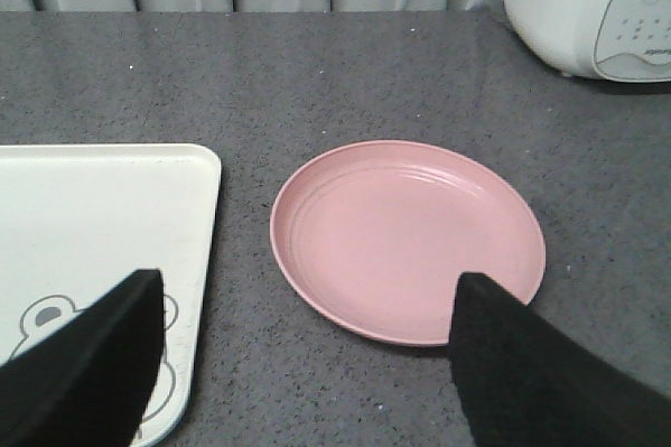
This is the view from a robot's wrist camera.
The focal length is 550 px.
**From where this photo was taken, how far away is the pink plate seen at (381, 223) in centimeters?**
43.8

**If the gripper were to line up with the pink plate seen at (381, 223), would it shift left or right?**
right

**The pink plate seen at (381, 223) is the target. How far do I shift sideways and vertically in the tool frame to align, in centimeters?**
right 5.9 and down 12.4

